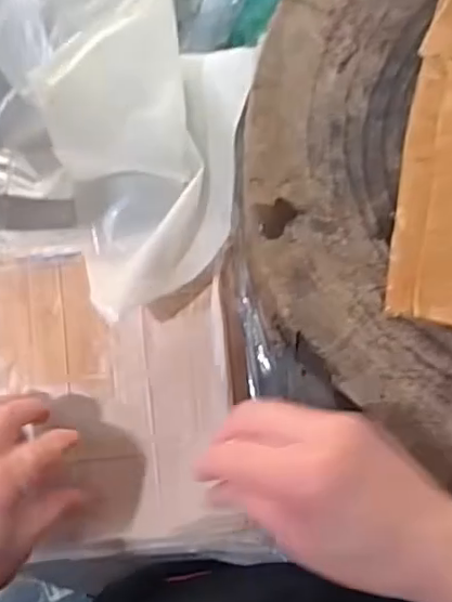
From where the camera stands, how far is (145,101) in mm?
396

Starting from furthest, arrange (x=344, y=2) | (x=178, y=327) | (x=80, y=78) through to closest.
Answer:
(x=178, y=327)
(x=344, y=2)
(x=80, y=78)

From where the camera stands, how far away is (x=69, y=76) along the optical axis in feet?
1.133

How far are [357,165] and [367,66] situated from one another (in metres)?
0.055

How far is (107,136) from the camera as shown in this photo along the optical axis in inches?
14.80

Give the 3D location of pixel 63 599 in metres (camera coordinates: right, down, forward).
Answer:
(-0.106, 0.197, 0.382)

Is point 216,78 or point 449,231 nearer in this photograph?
point 449,231

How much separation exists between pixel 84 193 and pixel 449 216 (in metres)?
0.218

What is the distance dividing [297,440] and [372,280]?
11.2 centimetres

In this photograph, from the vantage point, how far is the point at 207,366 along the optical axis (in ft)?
1.378

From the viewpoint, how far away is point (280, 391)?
1.463 feet

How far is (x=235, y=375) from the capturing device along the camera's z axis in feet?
1.404

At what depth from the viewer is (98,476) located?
40.3cm

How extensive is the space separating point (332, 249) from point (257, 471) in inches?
5.23

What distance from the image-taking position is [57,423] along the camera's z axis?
1.336 feet

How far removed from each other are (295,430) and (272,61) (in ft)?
0.682

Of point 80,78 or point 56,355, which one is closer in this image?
point 80,78

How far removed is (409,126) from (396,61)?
0.037 meters

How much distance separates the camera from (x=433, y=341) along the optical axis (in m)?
0.349

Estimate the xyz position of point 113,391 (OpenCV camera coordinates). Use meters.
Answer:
(-0.077, 0.062, 0.420)

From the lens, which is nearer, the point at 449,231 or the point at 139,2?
the point at 449,231

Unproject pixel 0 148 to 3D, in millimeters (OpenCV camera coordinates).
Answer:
(-169, -112, 476)

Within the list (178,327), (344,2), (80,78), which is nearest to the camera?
(80,78)
